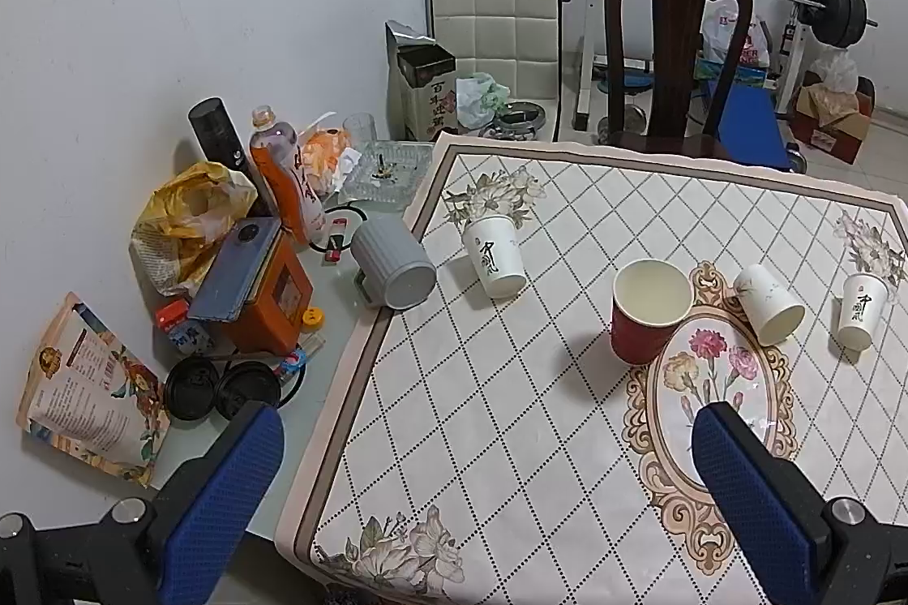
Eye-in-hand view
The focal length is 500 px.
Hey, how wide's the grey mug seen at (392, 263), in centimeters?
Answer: Around 8.3 cm.
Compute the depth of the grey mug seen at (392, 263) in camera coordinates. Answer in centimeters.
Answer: Around 58.1 cm.
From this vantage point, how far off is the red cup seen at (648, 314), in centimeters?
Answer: Around 48.7 cm.
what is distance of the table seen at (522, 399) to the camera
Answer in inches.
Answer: Around 21.0 in.
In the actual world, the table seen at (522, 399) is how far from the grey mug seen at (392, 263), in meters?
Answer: Around 0.217 m.
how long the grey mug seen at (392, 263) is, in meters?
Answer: Around 0.125 m.
